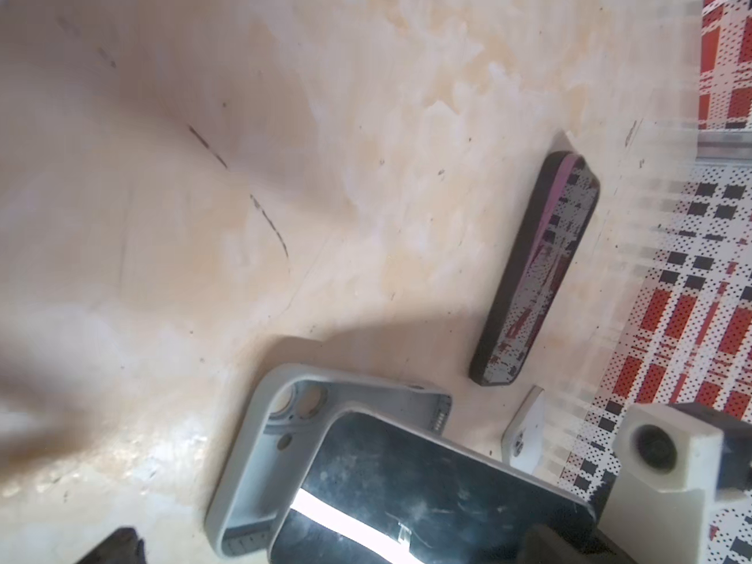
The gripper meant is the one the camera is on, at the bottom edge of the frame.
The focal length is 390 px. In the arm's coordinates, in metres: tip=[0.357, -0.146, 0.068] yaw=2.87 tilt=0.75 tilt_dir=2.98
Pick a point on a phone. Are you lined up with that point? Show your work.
Phone: pixel (409, 512)
Going straight down, the gripper lands at: (209, 437)
Error right in the image ~ 0.062 m
Error up in the image ~ -0.044 m
Image right, in the arm's axes = (cos(yaw), sin(yaw)) = (cos(2.87), sin(2.87)) = (-0.963, 0.268)
Image up, in the arm's axes = (-sin(yaw), cos(yaw)) = (-0.268, -0.963)
Move = error right * image right + error up * image up = 0.062 * (-0.963, 0.268) + (-0.044) * (-0.268, -0.963) = (-0.048, 0.059) m
Target = tip + move = (0.357, -0.146) + (-0.048, 0.059) = (0.309, -0.087) m
Length of the move = sqrt((-0.048)**2 + 0.059**2) = 0.076 m
Lined up (within 0.02 m)? 0.076 >= 0.02, so no
